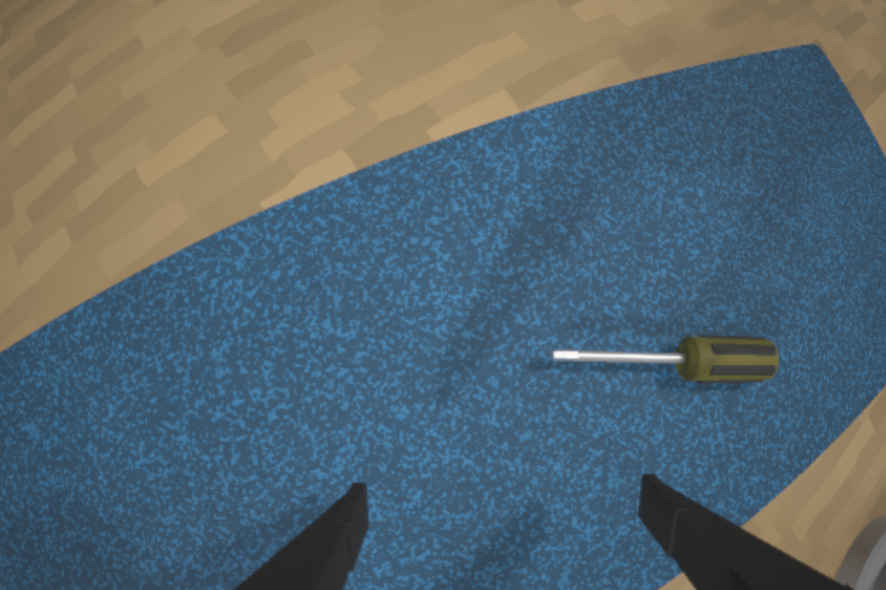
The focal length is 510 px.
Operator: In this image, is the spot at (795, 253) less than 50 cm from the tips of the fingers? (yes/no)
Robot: yes
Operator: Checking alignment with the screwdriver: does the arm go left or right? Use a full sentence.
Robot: To bring the tool in line with the screwdriver, nudge it right.
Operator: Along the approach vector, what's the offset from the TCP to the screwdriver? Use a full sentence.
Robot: Only counting the approach direction, the screwdriver is forward of the fingertip plane by 4.1 cm.
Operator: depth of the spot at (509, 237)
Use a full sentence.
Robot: The depth at the spot at (509, 237) is 21.0 cm.
